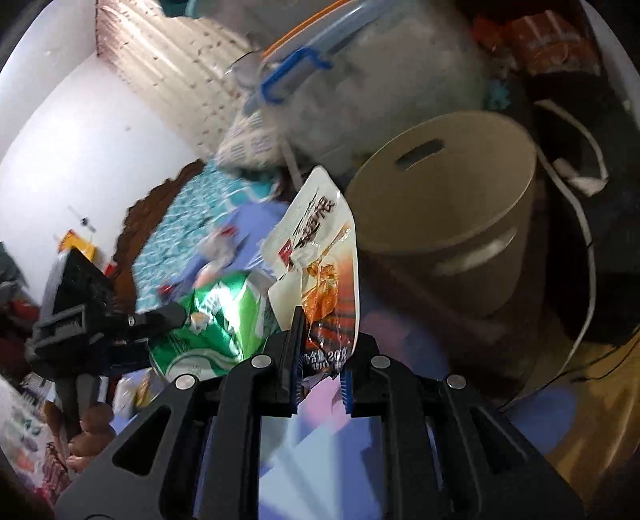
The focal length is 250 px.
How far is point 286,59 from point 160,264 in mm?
1666

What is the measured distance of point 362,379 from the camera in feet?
0.239

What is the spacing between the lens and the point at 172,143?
1988mm

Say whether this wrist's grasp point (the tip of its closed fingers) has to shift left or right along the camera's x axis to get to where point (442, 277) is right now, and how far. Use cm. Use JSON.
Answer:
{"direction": "right", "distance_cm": 10.5}

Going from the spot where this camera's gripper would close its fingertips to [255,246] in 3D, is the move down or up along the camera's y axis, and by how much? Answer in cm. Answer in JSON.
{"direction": "up", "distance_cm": 5.3}

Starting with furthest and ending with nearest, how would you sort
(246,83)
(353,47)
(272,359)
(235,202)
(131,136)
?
(131,136) → (235,202) → (246,83) → (353,47) → (272,359)

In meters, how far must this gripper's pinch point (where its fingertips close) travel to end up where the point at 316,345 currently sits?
0.033

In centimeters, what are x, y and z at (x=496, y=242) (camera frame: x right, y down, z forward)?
(13.5, -1.1, 15.4)

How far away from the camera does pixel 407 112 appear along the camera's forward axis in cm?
30.9

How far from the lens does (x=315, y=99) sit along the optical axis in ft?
1.193

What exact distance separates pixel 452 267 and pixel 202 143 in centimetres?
252.6

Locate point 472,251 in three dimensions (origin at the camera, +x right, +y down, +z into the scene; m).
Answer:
(0.115, -0.004, 0.162)

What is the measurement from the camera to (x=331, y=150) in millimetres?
479

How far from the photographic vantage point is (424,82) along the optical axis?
25.3 cm

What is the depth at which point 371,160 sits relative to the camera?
300 millimetres

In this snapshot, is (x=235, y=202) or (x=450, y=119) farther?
(x=235, y=202)

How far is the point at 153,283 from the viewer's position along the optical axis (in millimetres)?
1164

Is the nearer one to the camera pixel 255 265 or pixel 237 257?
pixel 255 265

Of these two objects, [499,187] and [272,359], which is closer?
[272,359]

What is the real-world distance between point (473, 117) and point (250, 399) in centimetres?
32.1

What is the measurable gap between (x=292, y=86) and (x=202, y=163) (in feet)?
7.417

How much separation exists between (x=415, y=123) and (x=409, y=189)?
0.114 metres

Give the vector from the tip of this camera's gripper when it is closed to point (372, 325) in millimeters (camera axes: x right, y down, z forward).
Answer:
(28, 2, 3)

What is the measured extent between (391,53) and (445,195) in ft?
0.713

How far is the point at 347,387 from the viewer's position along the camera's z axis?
71 mm

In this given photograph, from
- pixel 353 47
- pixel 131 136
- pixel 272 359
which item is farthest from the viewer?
pixel 131 136

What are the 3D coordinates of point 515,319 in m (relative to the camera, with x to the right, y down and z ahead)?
(0.234, 0.075, 0.221)
